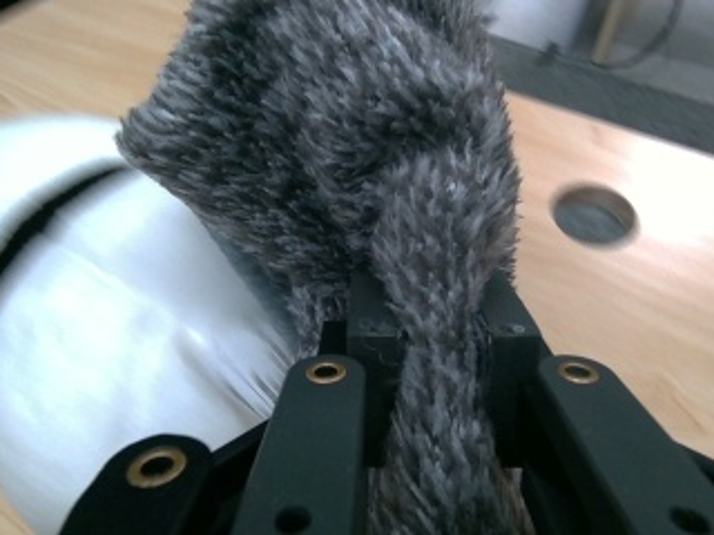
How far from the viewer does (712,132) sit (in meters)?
1.190

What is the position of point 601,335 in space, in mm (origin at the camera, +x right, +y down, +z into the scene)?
(124, 35, 240)

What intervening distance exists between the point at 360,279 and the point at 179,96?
47mm

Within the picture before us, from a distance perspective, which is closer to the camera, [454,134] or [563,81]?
[454,134]

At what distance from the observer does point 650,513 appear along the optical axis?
46 millimetres

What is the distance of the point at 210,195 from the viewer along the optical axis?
3.82 inches

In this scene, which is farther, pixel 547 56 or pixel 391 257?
pixel 547 56

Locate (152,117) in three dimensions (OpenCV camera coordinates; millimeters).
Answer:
(-38, -28, 91)

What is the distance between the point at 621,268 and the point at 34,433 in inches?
10.84

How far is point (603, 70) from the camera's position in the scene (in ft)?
4.489

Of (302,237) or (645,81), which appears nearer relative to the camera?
(302,237)

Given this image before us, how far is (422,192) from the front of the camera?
0.080m

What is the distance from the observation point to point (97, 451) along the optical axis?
15.7cm

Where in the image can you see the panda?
[65,302]

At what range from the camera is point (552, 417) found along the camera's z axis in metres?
0.063

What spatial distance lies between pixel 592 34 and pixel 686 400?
4.895ft

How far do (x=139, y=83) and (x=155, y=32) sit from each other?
0.076 metres

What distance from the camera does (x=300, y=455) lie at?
5.6cm
